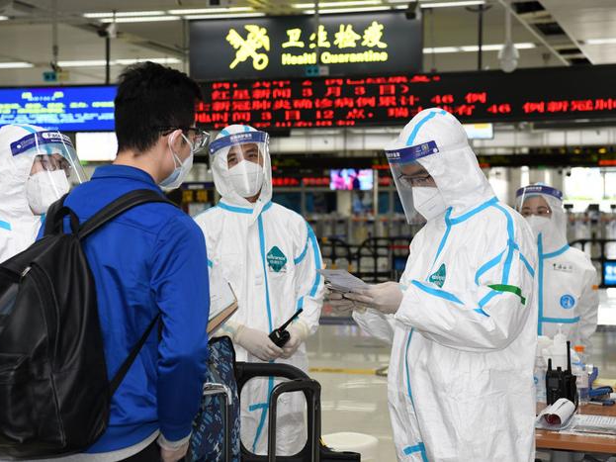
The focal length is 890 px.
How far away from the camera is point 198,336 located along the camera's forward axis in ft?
6.23

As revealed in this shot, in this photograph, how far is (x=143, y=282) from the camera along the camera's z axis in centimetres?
189

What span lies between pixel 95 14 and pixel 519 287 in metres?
8.29

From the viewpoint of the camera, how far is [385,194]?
28.6m

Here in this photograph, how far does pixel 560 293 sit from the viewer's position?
4.91m

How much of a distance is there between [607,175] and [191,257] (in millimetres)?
29300

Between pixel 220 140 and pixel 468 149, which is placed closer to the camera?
pixel 468 149

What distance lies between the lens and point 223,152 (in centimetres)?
387

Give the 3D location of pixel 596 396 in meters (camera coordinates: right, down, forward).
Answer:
(1.19, 0.68, 3.68)

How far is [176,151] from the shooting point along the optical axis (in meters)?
2.08

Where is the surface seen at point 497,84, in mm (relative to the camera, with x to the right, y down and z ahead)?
(1617, -1246, 7600)

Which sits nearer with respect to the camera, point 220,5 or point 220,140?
point 220,140

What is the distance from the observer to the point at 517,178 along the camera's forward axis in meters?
31.0

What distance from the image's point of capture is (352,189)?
986 inches

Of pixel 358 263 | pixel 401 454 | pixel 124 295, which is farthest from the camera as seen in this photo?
pixel 358 263

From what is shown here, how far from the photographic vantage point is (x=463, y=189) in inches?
107

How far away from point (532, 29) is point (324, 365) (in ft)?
16.1

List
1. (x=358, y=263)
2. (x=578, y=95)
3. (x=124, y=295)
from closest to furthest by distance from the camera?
1. (x=124, y=295)
2. (x=578, y=95)
3. (x=358, y=263)

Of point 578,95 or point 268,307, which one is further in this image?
point 578,95

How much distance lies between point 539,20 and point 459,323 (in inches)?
331

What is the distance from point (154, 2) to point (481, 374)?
776 cm

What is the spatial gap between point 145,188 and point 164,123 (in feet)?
0.56

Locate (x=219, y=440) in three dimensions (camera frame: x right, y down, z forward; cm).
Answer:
(-23, 54, 229)
